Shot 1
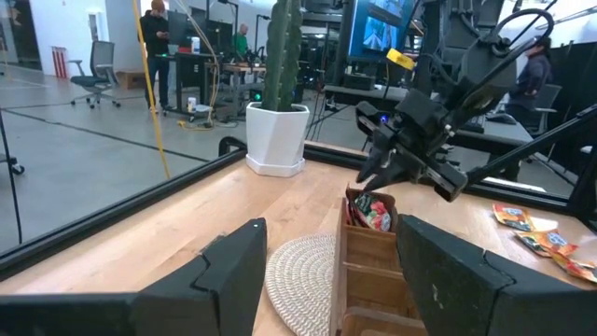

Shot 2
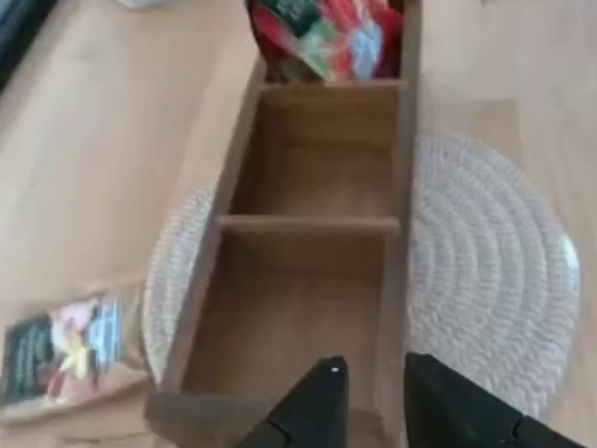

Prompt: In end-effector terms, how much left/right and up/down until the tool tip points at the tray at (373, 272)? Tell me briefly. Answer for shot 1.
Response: Jog 58 mm right and 133 mm down.

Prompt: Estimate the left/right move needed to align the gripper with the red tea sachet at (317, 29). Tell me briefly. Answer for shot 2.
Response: Probably 12 mm left.

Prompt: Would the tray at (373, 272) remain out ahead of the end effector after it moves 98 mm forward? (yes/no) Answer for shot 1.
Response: Yes.

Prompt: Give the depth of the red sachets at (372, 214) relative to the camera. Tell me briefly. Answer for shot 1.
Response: The red sachets at (372, 214) sit about 390 mm away.

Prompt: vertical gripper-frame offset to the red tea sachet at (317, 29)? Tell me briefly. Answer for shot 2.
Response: Moving 81 mm up aligns it.

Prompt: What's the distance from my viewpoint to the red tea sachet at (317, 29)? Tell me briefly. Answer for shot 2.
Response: It's 230 mm away.

